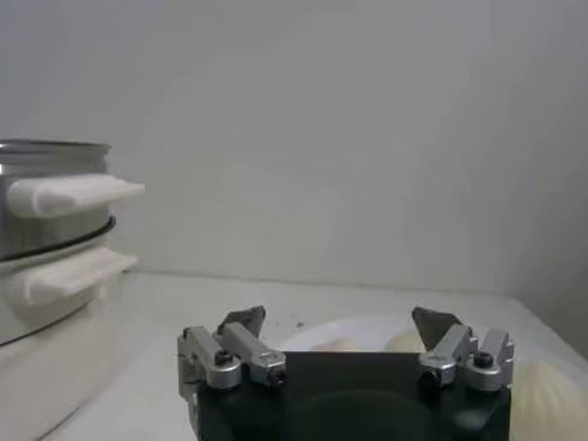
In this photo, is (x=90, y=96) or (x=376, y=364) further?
(x=90, y=96)

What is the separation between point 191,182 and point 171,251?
12.3 centimetres

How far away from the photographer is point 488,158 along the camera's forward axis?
1.871 ft

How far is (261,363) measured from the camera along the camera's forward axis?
145mm

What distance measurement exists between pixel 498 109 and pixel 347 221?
0.28 metres

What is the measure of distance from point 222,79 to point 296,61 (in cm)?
12.1

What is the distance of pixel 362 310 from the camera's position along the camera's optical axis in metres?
0.57

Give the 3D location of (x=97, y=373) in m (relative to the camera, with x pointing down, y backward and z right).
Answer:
(0.138, -0.365, -0.177)

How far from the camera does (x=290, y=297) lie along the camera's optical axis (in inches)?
23.78

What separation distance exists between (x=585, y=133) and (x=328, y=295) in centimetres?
45.1

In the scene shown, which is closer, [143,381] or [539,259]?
[143,381]

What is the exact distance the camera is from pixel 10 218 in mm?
260

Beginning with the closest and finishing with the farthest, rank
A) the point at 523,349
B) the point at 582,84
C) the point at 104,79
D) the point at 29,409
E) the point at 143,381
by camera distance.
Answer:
the point at 29,409
the point at 143,381
the point at 523,349
the point at 582,84
the point at 104,79

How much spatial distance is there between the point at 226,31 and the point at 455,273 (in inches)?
20.52

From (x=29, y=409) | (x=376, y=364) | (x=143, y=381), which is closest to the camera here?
(x=376, y=364)

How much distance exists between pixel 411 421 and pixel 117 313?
503 mm

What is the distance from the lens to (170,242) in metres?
0.68

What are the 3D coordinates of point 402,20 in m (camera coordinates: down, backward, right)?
(-0.289, -0.557, 0.158)

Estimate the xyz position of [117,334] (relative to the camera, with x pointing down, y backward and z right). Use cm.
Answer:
(13.7, -48.2, -21.0)

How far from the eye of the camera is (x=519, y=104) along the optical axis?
549 millimetres

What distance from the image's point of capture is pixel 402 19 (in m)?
0.56

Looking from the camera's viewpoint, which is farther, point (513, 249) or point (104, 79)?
point (104, 79)

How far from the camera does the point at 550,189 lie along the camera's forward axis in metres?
0.56
